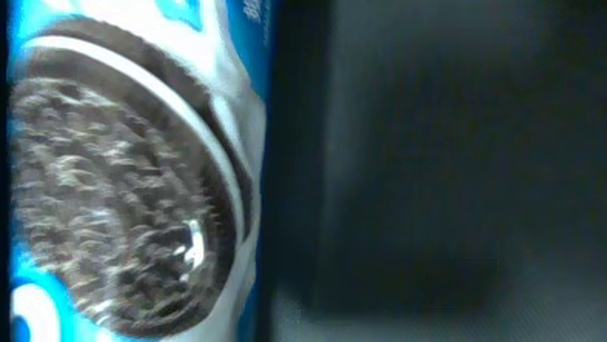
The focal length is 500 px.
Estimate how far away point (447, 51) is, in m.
0.10
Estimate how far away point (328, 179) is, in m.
0.11
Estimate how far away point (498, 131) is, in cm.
10.5
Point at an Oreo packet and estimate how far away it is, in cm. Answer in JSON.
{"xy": [142, 25], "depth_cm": 7.3}
